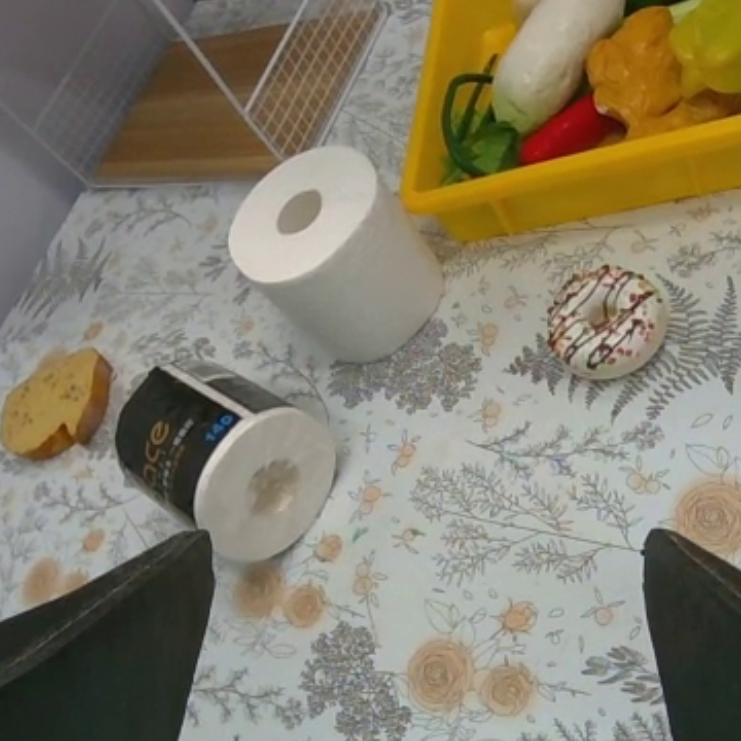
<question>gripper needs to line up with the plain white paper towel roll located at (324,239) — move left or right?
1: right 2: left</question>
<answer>2</answer>
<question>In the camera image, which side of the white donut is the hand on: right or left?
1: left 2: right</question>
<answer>1</answer>
